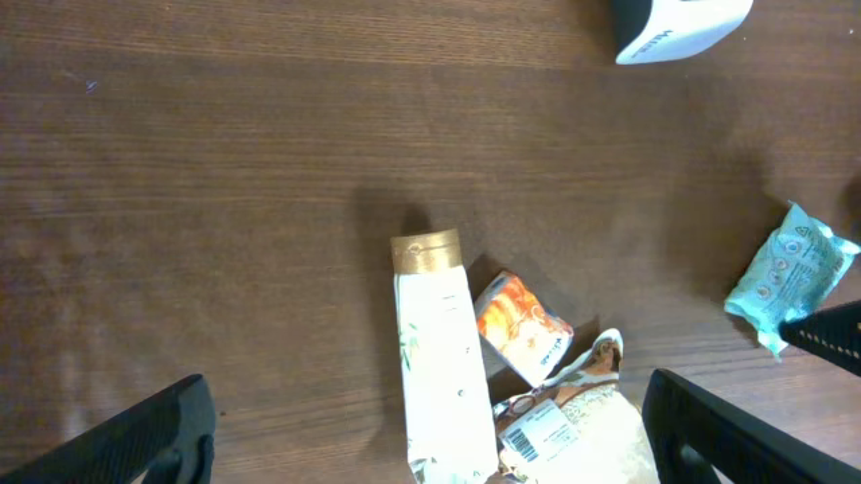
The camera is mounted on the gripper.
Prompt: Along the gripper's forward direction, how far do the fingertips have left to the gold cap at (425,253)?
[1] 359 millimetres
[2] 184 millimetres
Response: 2

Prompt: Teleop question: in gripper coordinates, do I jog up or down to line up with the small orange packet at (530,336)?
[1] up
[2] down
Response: 2

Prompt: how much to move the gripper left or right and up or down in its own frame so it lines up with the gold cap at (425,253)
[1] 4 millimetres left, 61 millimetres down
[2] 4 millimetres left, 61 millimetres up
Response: 1

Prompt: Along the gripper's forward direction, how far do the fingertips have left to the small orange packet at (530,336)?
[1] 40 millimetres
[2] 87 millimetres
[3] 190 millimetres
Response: 3

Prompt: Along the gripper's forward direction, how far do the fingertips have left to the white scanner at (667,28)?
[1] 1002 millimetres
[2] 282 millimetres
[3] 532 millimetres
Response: 2

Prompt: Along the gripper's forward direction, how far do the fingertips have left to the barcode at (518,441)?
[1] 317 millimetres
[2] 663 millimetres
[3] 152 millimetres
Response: 3

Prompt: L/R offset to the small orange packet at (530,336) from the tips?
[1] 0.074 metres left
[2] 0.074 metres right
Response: 2

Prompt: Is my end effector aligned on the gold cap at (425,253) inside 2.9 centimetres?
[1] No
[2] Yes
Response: 1

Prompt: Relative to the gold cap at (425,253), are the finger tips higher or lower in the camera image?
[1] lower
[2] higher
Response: 1

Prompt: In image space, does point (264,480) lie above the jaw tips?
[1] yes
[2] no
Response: 2

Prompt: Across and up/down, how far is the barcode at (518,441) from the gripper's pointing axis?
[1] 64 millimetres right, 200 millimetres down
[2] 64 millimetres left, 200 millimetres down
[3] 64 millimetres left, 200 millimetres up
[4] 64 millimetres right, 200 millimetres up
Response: 1

